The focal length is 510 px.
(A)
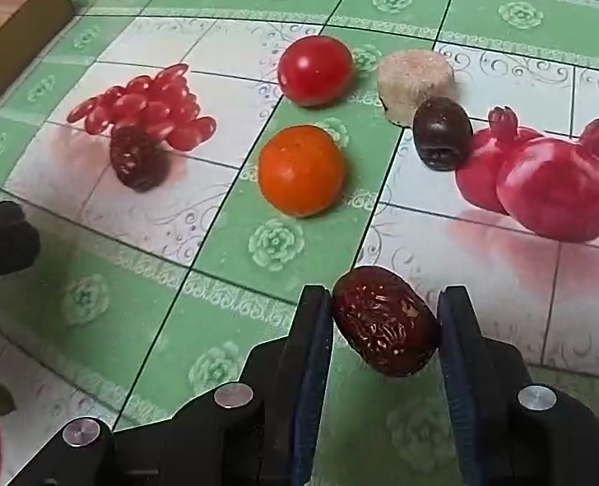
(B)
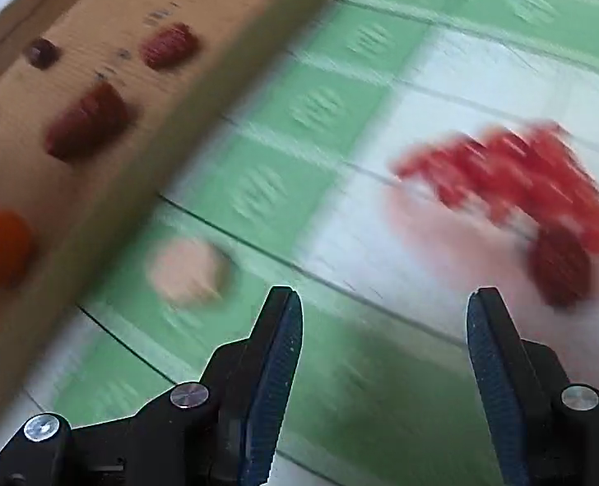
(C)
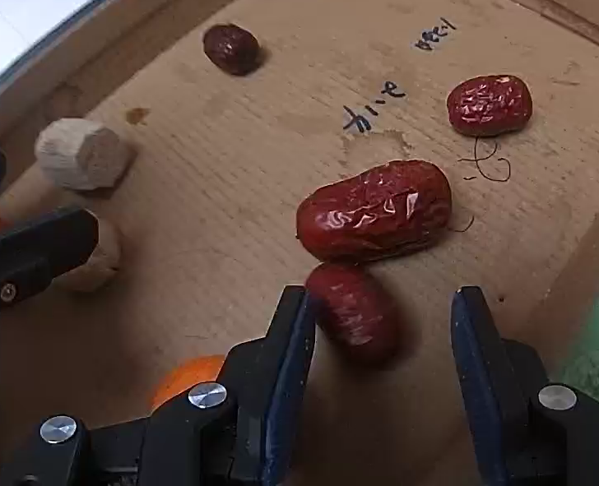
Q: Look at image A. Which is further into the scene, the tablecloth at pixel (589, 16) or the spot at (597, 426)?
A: the tablecloth at pixel (589, 16)
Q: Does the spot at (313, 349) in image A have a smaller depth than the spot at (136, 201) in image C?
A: yes
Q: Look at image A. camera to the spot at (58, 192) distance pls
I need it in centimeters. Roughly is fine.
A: 22 cm
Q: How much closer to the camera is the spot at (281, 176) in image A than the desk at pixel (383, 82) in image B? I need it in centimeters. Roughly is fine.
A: 4 cm
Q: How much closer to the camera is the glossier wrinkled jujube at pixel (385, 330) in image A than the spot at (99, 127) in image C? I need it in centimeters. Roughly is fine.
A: 6 cm
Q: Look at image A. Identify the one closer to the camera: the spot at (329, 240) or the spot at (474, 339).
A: the spot at (474, 339)
